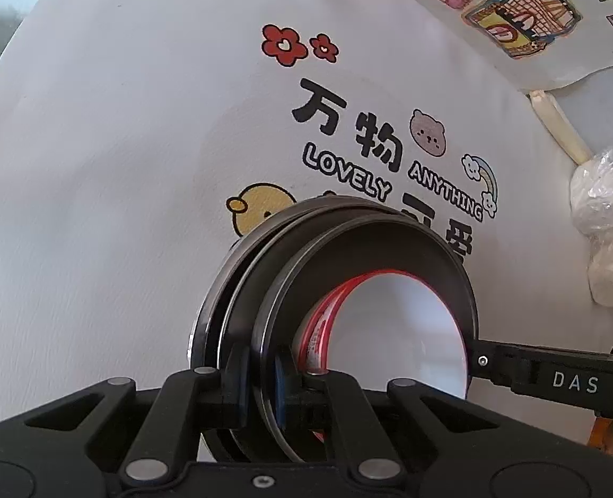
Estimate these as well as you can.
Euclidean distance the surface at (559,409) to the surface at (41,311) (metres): 0.517
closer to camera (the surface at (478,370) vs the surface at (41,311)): surface at (41,311)
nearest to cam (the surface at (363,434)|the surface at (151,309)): surface at (363,434)
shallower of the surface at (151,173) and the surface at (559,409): surface at (151,173)
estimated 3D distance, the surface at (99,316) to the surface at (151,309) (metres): 0.026
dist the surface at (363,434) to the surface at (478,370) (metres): 0.151
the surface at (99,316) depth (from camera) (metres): 0.167
